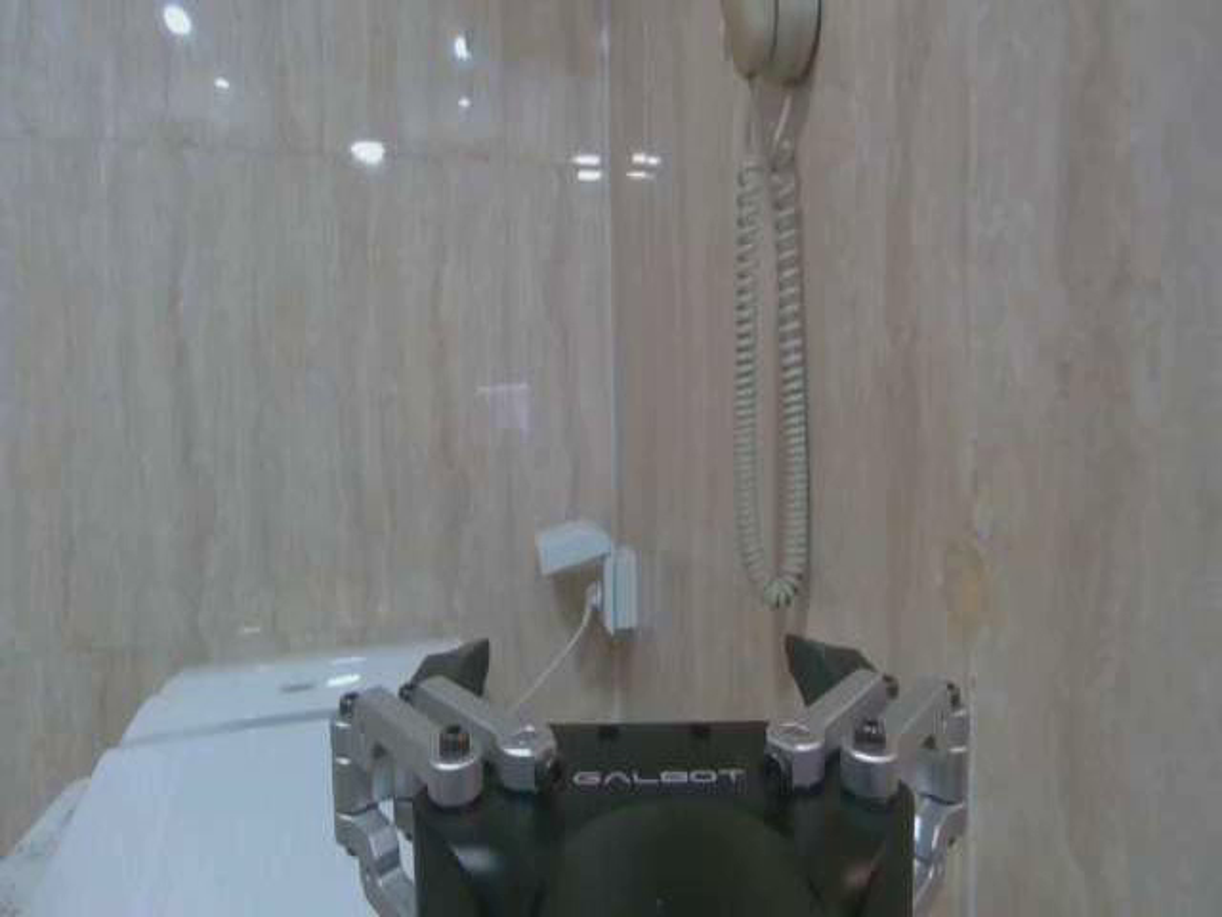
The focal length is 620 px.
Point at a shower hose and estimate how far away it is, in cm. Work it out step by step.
Position in the image: (766, 176)
Edges: (736, 350), (804, 350)
Span in pixels = 804 - 736 = 68 px
Physical span ~ 4.6 cm
Distance = focal length * physical span / span in pixels = 620 * 4.6 / 68 = 41.9 cm
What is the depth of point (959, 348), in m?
0.286
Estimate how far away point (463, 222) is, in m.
0.972
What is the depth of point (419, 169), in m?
0.958
